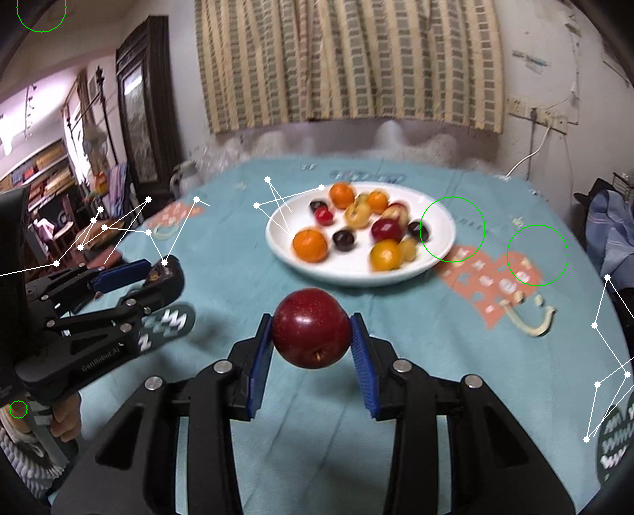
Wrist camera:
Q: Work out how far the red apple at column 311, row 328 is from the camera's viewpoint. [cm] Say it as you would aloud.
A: Ten centimetres
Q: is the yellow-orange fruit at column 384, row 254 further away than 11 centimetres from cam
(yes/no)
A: Yes
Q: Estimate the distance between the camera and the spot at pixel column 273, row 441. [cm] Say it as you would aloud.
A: Fourteen centimetres
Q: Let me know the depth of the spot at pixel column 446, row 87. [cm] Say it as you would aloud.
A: Sixty-two centimetres
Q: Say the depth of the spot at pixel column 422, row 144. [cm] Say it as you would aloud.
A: Ninety-one centimetres
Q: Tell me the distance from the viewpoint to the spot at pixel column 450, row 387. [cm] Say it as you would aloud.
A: Seven centimetres
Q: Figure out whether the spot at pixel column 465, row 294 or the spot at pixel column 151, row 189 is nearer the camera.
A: The spot at pixel column 465, row 294
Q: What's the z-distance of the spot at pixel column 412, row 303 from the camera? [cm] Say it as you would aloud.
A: Twenty-three centimetres
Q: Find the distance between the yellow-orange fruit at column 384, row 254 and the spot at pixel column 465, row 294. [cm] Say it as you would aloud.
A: Ten centimetres
